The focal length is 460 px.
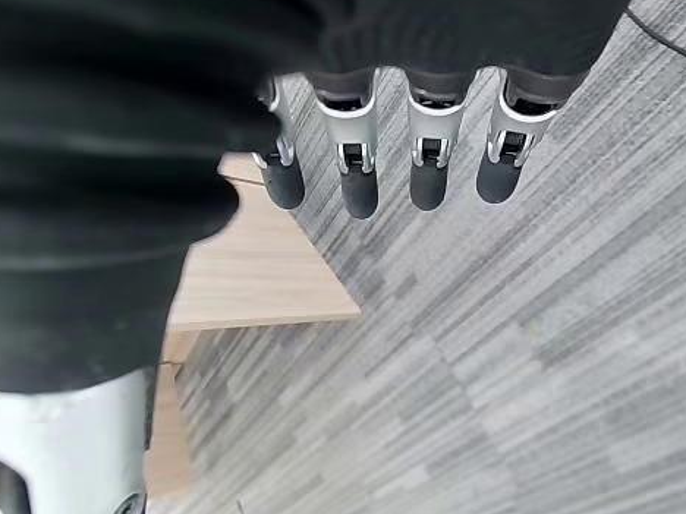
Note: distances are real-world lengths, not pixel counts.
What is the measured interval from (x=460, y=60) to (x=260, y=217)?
2.975ft

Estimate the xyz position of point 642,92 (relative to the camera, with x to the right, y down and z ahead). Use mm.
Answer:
(352, -191, 565)

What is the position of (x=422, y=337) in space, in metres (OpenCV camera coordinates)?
(0.142, 0.144, 0.808)

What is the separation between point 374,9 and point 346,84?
4.9 centimetres

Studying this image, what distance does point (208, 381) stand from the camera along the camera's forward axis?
1400 mm

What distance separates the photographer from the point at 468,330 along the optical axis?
2.433 feet

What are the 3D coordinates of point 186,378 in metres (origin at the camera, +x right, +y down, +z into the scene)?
(-0.526, 0.410, 1.516)

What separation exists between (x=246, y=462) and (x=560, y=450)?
2.979 feet

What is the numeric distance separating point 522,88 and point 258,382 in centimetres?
117.9

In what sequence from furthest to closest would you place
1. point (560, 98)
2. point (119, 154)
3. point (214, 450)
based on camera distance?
point (214, 450) → point (560, 98) → point (119, 154)

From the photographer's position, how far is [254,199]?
1.010 metres

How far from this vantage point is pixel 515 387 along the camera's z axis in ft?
2.255

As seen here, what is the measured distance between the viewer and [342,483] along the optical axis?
972 millimetres

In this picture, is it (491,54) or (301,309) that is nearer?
(491,54)

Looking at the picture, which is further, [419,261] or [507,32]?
[419,261]

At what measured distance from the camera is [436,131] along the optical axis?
5.96 inches

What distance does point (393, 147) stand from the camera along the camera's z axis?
855 millimetres

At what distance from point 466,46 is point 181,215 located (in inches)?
2.15

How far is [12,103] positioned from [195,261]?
0.761 meters

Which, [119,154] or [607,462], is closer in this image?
[119,154]

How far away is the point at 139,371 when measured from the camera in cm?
6.1

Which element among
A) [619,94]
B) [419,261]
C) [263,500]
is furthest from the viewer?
[263,500]

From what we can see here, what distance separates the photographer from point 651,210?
556mm
